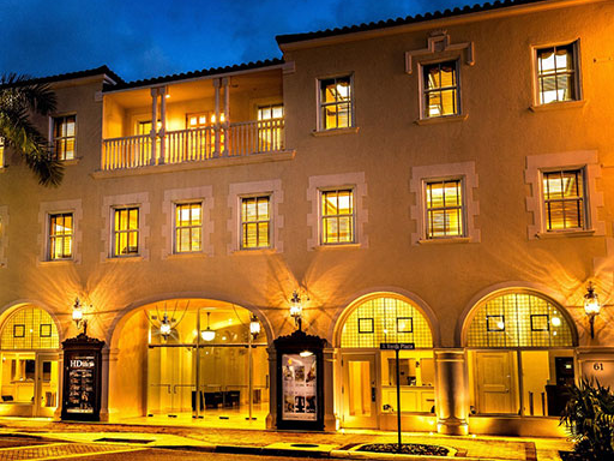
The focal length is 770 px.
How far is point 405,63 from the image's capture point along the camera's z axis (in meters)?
21.4

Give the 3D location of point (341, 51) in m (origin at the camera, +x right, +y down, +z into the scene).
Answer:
(0.94, -5.08, 22.04)

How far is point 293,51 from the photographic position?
879 inches

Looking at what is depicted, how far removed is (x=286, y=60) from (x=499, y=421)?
11.4 meters

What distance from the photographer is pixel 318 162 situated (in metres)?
21.7

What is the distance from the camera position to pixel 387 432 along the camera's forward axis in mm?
20483

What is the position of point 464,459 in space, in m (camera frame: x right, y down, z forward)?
(3.01, 4.40, 15.28)

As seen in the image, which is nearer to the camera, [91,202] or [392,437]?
[392,437]

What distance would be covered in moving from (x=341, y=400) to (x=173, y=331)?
613 cm

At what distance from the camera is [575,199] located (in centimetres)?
2013

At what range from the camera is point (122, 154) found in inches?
934

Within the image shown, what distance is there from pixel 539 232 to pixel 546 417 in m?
4.56

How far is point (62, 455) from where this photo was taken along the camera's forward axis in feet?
49.4

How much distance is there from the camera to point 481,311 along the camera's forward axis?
2031cm

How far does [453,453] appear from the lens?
1610 cm

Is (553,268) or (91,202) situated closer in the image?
(553,268)

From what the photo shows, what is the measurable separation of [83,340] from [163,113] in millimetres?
7283

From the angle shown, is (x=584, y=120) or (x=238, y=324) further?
(x=238, y=324)

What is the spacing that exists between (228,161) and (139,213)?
126 inches

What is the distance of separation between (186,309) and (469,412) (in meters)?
8.91

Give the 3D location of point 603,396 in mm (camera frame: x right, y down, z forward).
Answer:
(5828, 3286, 15995)
